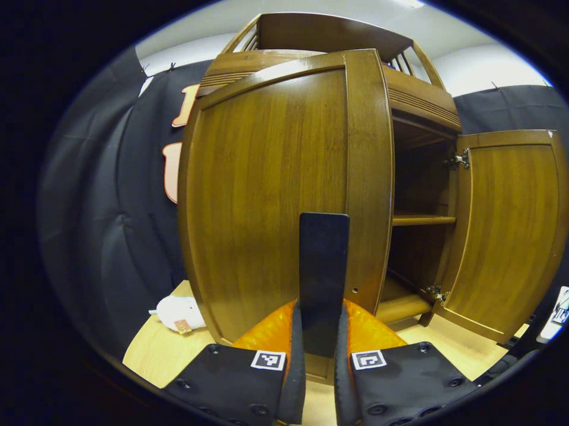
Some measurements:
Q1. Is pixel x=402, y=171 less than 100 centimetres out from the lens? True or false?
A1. True.

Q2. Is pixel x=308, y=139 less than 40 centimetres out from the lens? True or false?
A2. True.

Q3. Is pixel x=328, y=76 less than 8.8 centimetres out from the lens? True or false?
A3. False.

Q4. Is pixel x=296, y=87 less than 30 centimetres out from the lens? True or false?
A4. True.

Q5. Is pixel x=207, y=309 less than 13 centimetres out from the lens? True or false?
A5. False.

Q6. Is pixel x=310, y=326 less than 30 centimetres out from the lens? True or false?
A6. True.

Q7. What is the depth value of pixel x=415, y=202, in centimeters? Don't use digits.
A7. Forty-six centimetres.

